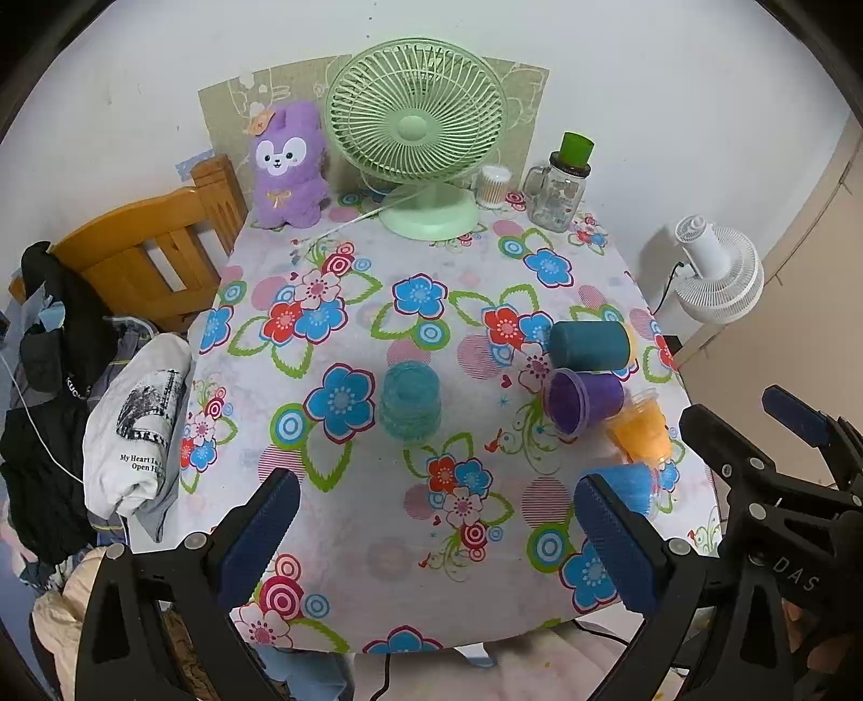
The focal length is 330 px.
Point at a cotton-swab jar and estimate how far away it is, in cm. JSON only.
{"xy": [492, 186], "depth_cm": 51.6}
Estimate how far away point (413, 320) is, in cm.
42.6
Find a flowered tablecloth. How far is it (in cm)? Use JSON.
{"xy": [377, 517], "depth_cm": 31.3}
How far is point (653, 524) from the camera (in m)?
0.316
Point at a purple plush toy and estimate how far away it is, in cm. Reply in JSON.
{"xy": [288, 167], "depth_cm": 41.1}
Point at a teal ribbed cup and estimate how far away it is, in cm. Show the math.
Position in the image: (409, 400)
Endpoints: (379, 401), (440, 401)
Apparent size = 440 - 379 = 61 px
Physical size: about 5.5 cm
Depth = focal length * physical size / apparent size = 330 * 5.5 / 61 = 29.8 cm
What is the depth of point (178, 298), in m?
0.662
